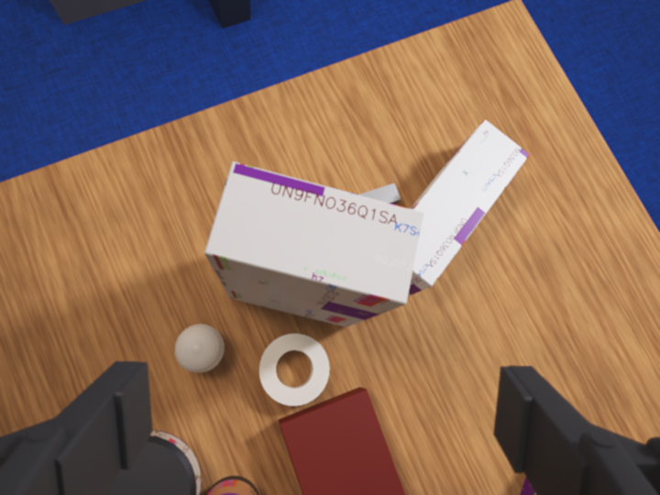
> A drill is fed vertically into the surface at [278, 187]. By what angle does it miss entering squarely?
0 deg
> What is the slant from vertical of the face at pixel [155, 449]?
90 deg
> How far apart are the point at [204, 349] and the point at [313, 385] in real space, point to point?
3.8 in
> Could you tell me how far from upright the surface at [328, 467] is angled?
90 deg
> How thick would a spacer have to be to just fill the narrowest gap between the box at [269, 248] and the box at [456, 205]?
0.6 in
